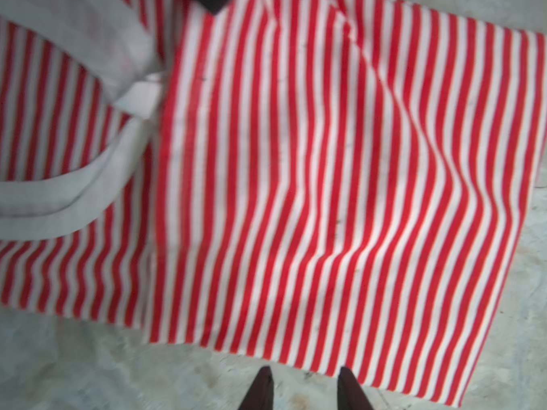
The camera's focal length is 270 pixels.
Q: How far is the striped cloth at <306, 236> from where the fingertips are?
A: ~7.0 cm
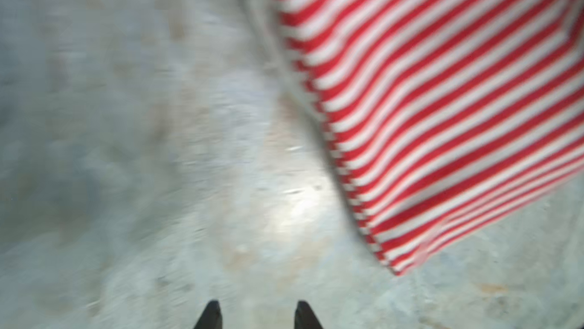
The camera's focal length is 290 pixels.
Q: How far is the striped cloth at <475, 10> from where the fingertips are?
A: ~14.1 cm
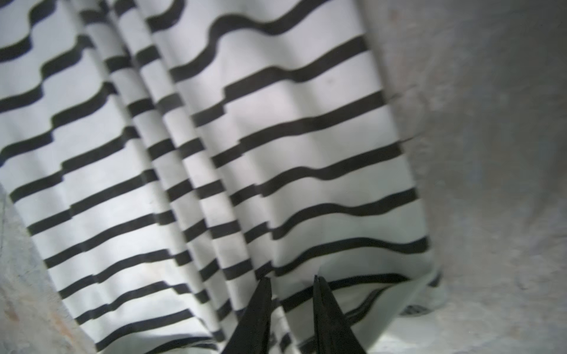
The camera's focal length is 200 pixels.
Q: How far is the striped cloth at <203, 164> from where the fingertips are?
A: ~6.7 cm
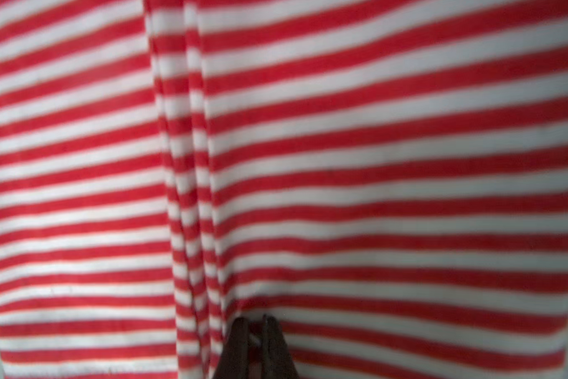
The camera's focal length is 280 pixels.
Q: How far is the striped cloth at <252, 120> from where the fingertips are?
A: ~6.6 cm
